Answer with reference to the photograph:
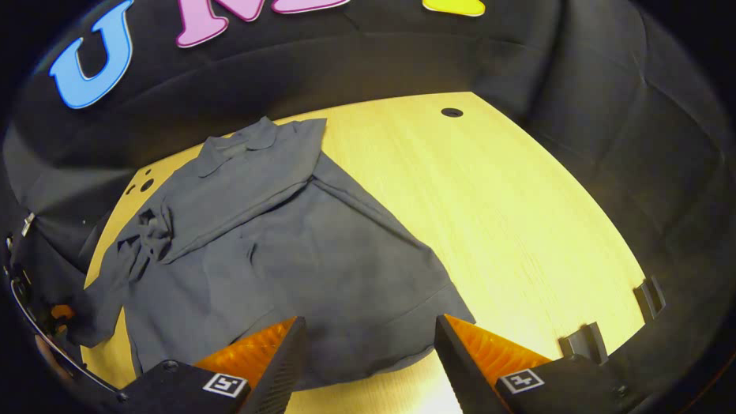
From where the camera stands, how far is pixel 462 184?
39.2 cm

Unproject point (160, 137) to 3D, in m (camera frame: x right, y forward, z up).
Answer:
(-0.593, 0.517, 0.236)

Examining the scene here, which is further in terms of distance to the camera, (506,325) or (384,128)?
(384,128)

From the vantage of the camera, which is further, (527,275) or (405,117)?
(405,117)

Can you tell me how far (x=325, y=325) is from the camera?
251mm

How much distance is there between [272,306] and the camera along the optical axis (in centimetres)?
26.9

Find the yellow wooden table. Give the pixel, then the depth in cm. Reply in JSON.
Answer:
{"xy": [528, 216], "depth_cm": 33.1}

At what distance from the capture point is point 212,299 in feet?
0.914

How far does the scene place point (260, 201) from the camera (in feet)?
1.304

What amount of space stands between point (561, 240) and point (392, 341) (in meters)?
0.291

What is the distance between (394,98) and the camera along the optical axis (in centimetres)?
64.0

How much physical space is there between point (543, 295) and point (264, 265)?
0.370 metres

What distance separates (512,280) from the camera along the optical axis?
0.877ft

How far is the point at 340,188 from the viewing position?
0.396 metres

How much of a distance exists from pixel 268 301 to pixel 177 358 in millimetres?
188

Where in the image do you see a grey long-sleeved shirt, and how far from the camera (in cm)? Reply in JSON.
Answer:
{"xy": [299, 256], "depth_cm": 31.9}

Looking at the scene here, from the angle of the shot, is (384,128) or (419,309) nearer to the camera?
(419,309)

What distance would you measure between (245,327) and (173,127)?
0.624 m

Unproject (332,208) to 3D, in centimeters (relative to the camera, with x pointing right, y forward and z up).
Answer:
(-5.4, 37.7, -0.3)
